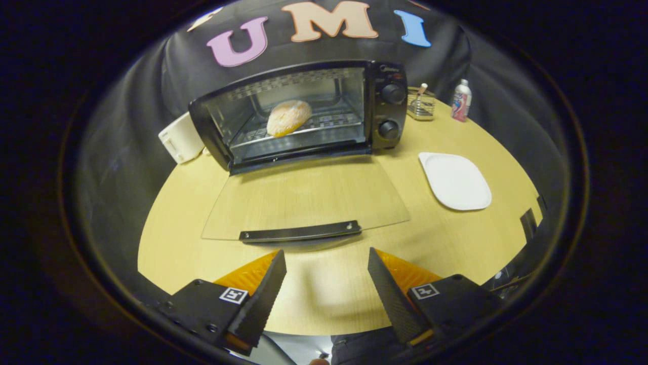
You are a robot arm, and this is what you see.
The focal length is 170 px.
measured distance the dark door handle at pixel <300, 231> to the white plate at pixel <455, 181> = 10.8 inches
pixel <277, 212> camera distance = 9.0 inches
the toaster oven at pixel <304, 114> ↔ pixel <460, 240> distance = 12.4 inches
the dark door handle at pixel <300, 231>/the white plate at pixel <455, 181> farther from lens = the white plate
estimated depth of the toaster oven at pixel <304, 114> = 9.1 inches
